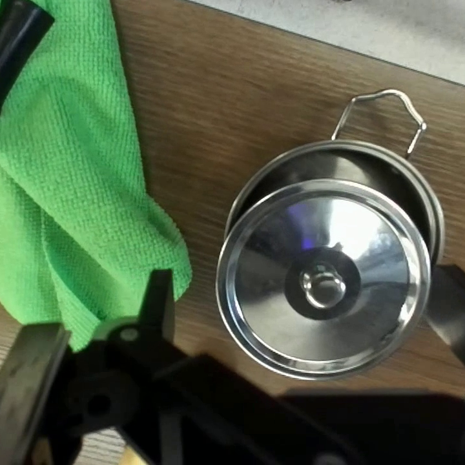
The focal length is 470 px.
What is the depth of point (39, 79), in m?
0.22
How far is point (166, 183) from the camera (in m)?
0.25
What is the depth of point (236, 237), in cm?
21.6
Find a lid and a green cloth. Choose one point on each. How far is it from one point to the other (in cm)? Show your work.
Lid: at (325, 260), depth ≈ 21.6 cm
Green cloth: at (32, 249), depth ≈ 23.0 cm
Gap in the image plane ≈ 13.9 cm
Depth gap = 23.0 - 21.6 = 1.4 cm
Straight-line distance = sqrt(gap in the image plane^2 + depth gap^2) = sqrt(13.9^2 + 1.4^2) = 14.0 cm
